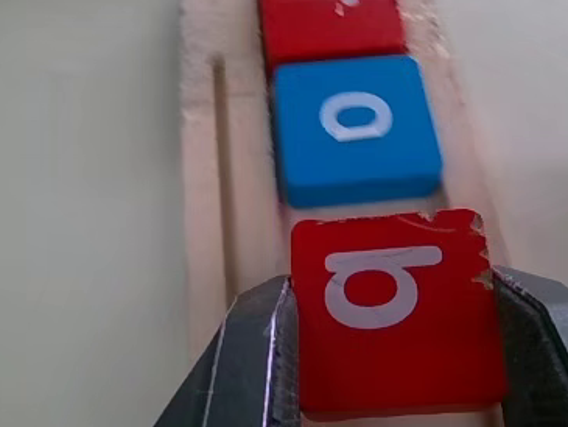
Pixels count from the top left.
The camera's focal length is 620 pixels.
pixel [361, 390] distance to camera	8.8 cm
viewer distance to pixel [235, 190]	12.1 cm
deeper of pixel [427, 103] and pixel [368, 231]	Pixel [427, 103]
sensor-to-pixel [405, 278] distance	9.6 cm
distance from pixel [361, 390] to pixel [368, 231]	2.6 cm
pixel [321, 103] z distance from camera	12.4 cm
